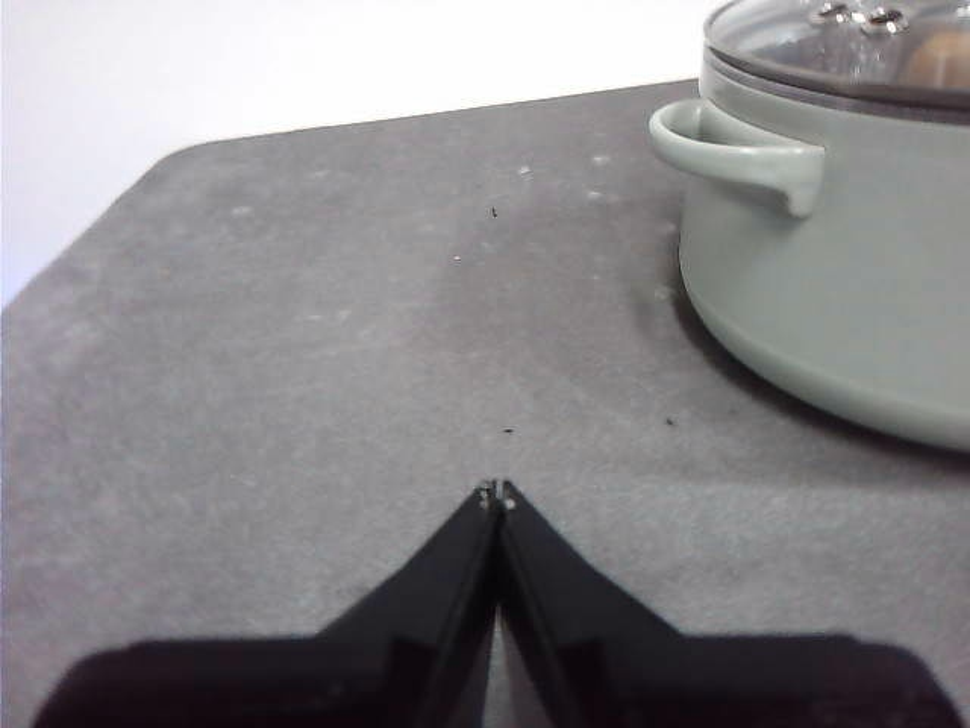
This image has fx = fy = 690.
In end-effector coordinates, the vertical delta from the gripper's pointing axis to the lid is 9.3 cm up.
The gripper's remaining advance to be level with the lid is 26.6 cm.
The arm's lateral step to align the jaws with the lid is 18.4 cm right.
